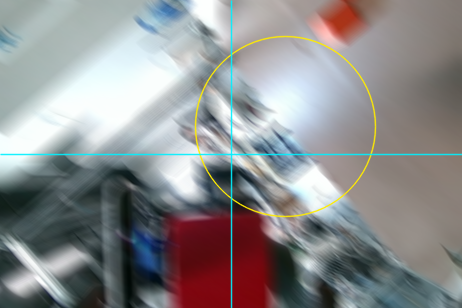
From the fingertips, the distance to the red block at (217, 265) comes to 1.6 inches.
